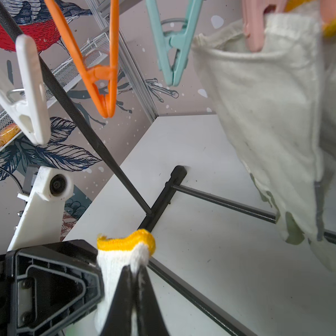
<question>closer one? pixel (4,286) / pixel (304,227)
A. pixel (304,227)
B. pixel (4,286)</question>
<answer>B.</answer>
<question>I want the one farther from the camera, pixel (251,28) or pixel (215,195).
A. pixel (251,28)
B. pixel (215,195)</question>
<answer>B.</answer>
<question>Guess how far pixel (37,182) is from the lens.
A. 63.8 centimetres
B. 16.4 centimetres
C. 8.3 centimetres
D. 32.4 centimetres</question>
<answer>B.</answer>
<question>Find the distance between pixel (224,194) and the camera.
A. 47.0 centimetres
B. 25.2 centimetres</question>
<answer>A.</answer>
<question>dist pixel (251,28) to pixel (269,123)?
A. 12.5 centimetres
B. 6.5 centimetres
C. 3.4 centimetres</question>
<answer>B.</answer>
